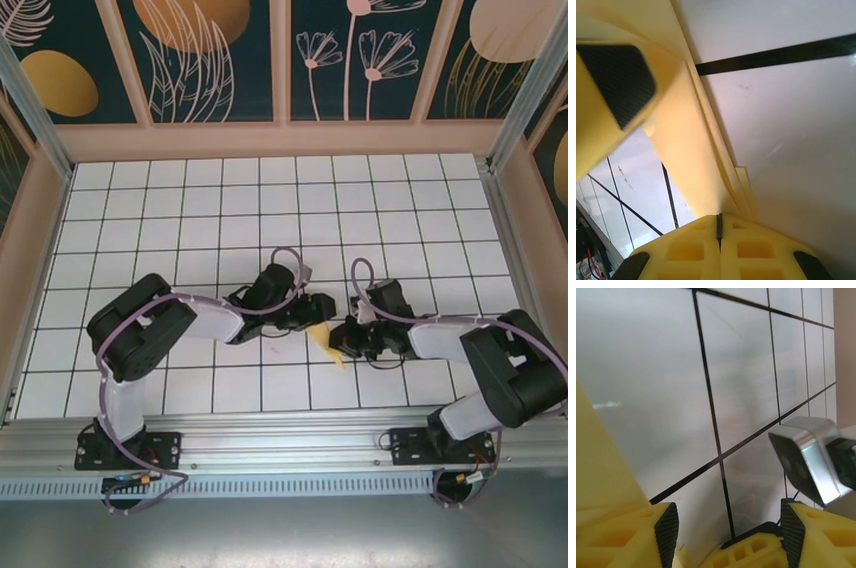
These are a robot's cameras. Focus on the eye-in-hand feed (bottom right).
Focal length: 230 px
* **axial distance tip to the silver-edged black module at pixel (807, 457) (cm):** 2.5
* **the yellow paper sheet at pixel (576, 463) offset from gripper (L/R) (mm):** left: 53
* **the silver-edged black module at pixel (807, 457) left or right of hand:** right
